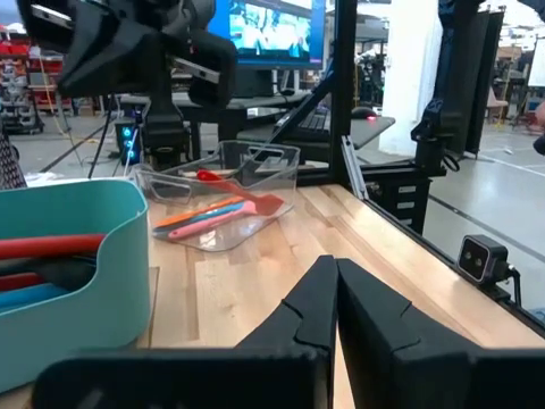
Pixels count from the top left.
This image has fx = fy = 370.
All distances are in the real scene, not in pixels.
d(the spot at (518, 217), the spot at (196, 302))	2.871 m.
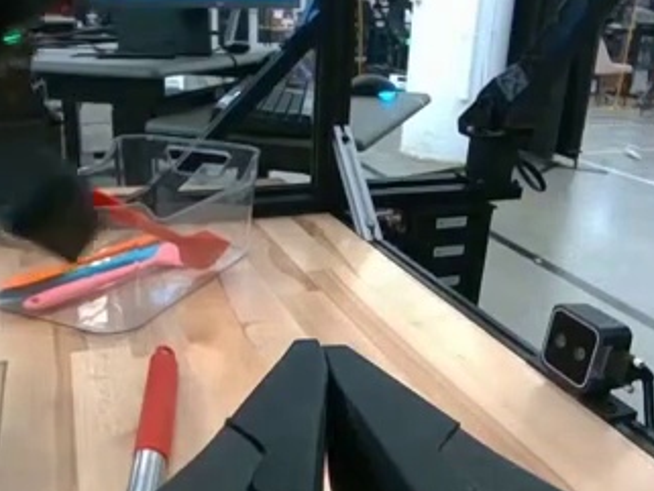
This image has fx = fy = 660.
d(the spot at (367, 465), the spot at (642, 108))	5.388 m.
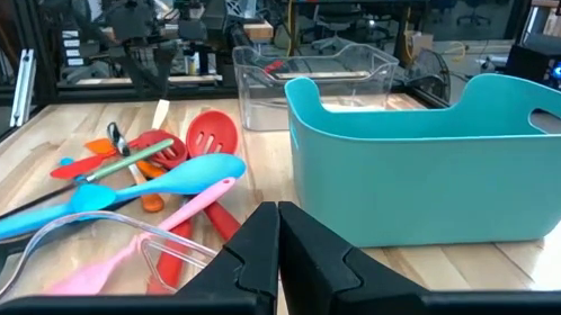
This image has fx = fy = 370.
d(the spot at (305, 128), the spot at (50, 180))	0.342 m.
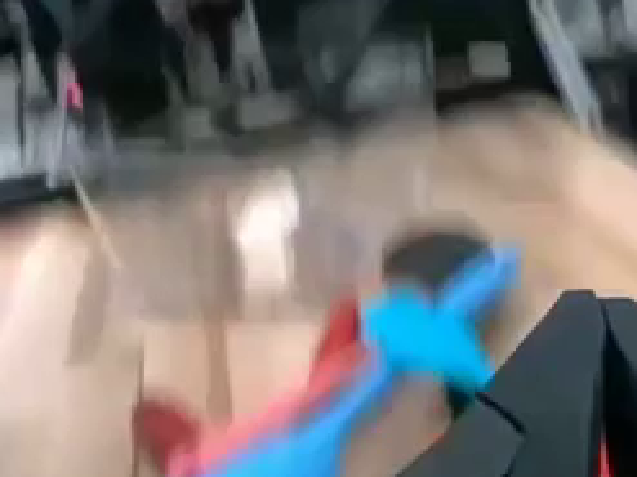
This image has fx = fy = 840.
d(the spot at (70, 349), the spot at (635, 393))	0.495 m.
